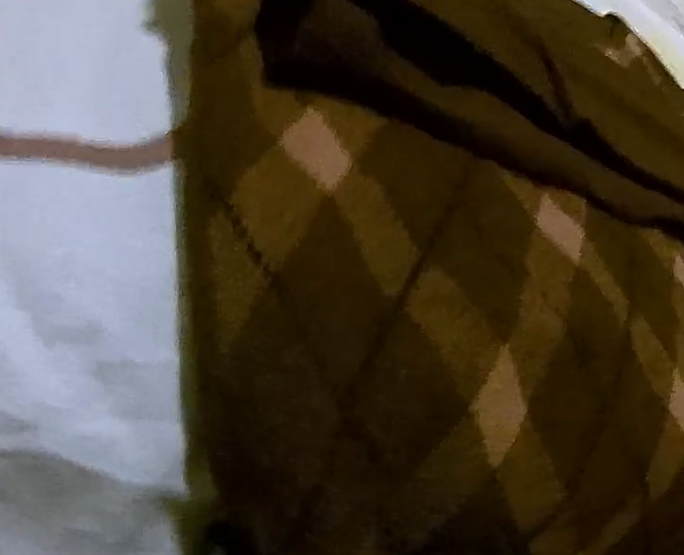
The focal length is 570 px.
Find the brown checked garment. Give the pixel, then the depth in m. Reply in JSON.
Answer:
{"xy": [447, 327], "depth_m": 0.119}

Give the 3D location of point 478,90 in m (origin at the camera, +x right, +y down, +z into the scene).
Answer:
(0.042, -0.061, 0.168)

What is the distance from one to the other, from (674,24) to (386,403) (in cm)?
72.9

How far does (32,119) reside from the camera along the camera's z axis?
10.8cm

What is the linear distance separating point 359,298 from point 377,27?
3.22 inches

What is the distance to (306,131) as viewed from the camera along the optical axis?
0.127 meters

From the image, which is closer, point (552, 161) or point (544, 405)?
point (544, 405)

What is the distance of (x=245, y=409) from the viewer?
0.315ft

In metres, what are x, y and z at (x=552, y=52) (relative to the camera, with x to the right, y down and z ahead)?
(0.078, -0.090, 0.194)

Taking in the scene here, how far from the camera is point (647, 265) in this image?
0.593ft

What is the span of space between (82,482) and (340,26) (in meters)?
0.120

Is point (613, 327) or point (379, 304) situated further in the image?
point (613, 327)

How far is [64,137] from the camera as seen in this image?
10.9 centimetres

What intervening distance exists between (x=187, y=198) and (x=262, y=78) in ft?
0.126

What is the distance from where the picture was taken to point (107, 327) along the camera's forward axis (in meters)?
0.095

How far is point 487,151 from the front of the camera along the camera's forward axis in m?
0.161

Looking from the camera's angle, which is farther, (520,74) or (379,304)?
(520,74)

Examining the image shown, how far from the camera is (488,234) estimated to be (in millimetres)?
142
